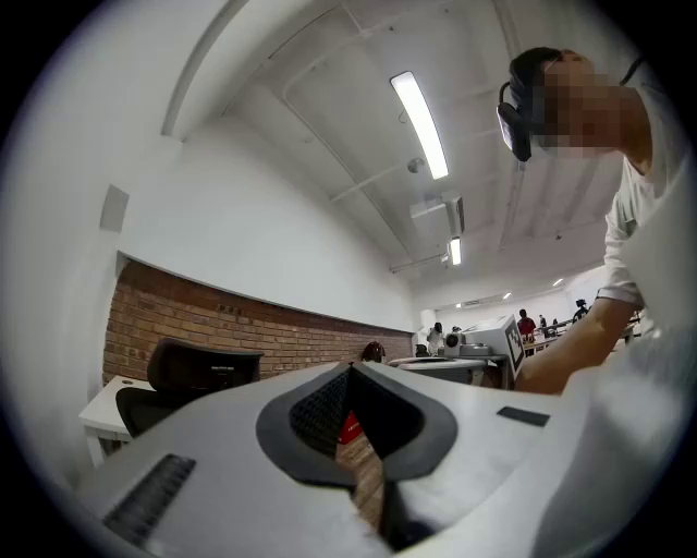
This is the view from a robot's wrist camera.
Q1. I need to know which is nearer the camera, pixel x=389, y=149 or pixel x=406, y=302.
A1. Pixel x=389, y=149.

Q2. How do pixel x=296, y=348 and pixel x=343, y=171 compare, which is closer to the camera?
A2. Pixel x=296, y=348.

Q3. What's the z-distance of pixel x=399, y=210 from the camera? Answer in m.
A3. Approximately 2.9 m.

